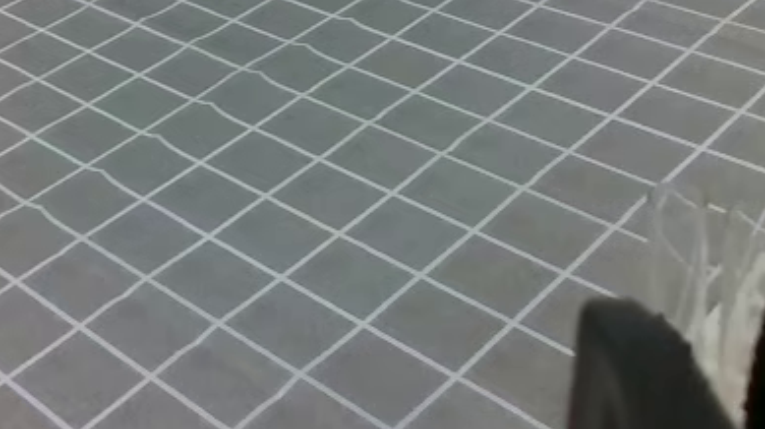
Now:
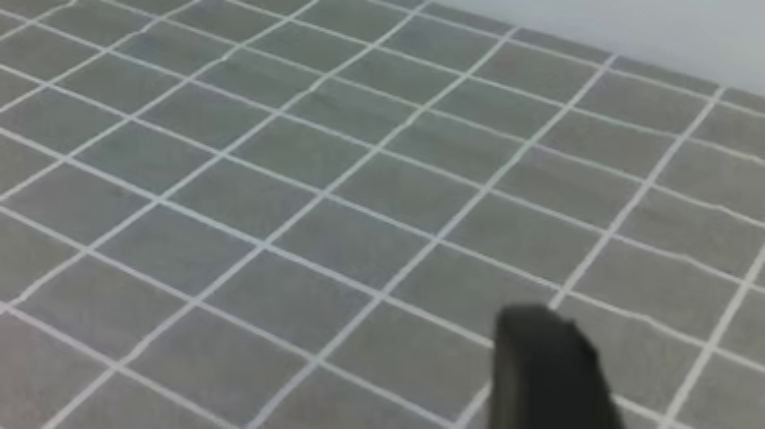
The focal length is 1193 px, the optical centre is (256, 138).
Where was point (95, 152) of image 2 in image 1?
[553, 83]
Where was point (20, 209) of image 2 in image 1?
[510, 124]
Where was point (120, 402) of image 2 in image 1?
[622, 251]
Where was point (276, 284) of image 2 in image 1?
[717, 176]
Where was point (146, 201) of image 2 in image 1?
[602, 118]
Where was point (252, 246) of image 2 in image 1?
[692, 151]
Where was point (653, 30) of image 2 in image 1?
out of view
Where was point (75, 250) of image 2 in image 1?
[560, 152]
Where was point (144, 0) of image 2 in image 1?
out of view
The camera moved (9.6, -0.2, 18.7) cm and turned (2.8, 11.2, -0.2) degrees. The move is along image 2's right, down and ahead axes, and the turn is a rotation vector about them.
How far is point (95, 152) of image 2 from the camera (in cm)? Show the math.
In image 1: (553, 83)
Lens distortion: small
With the camera's turn undone = (553, 83) rotated by (-2.8, -11.2, 0.2) degrees = (314, 143)
Shift in x = 314 - 95 = 219 px
Pixels from centre = 314 - 256 = 58 px
Depth = (focal length * move right - pixels from centre * move ahead) / shift = (1193 * 9.6 - 58 * 18.7) / 219 = (11452.8 - 1084.6) / 219 = 10368.2 / 219 = 47.3 cm
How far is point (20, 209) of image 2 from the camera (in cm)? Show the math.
In image 1: (510, 124)
Lens distortion: small
With the camera's turn undone = (510, 124) rotated by (-2.8, -11.2, 0.2) degrees = (273, 183)
Shift in x = 273 - 20 = 253 px
Pixels from centre = 273 - 256 = 17 px
Depth = (focal length * move right - pixels from centre * move ahead) / shift = (1193 * 9.6 - 17 * 18.7) / 253 = (11452.8 - 317.9) / 253 = 11134.9 / 253 = 44.0 cm
